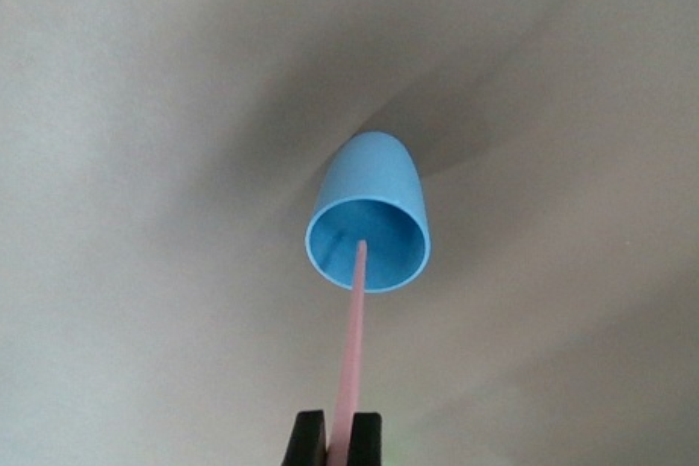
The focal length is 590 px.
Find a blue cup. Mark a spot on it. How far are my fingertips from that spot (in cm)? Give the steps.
Where the fingertips would meet: at (339, 440), depth ≈ 16.4 cm
Blue cup: at (372, 213), depth ≈ 42.3 cm
Forward = object depth - fingertip depth = 42.3 - 16.4 = 25.9 cm
Right of the fingertips ≈ 0.7 cm
Down from the fingertips ≈ -7.0 cm
Straight-line distance = √(forward² + right² + down²) = √(25.9² + 0.7² + (-7.0)²) = 26.8 cm
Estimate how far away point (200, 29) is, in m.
0.387
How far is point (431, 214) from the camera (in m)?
0.475
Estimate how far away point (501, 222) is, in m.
0.478
